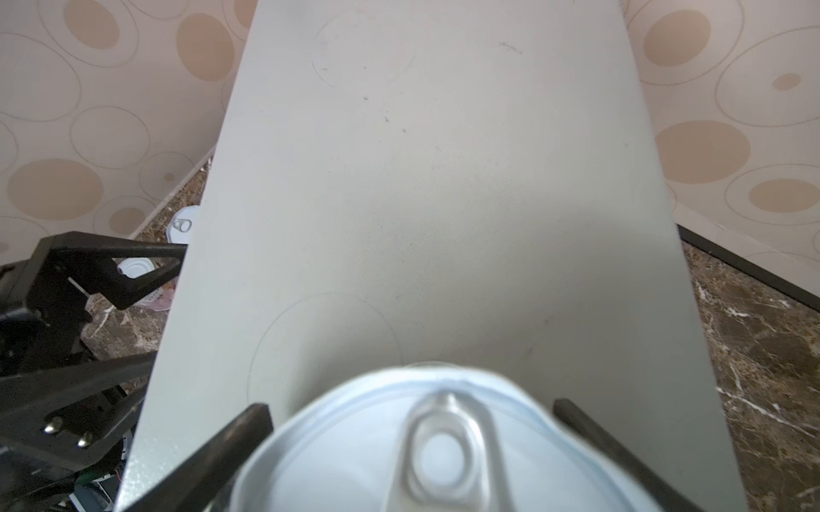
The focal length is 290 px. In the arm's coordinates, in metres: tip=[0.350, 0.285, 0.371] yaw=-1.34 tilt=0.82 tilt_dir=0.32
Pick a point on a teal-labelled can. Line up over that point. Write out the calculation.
Teal-labelled can: pixel (399, 447)
Spot straight below the gripper: (406, 417)
Offset right in the image ≈ -0.002 m
Offset up in the image ≈ -0.008 m
Image right, in the arm's axes = (cos(yaw), sin(yaw)) = (cos(-1.34), sin(-1.34)) = (0.229, -0.973)
Image up, in the arm's axes = (-sin(yaw), cos(yaw)) = (0.973, 0.229)
Move = offset right × image right + offset up × image up = -0.002 × (0.229, -0.973) + (-0.008) × (0.973, 0.229) = (-0.008, 0.000) m
New position = tip + move = (0.350, 0.285) + (-0.008, 0.000) = (0.342, 0.285) m
Length of the move = √((-0.008)² + 0.000²) = 0.008 m
Already lined up (within 0.02 m)? 0.008 < 0.02, so yes
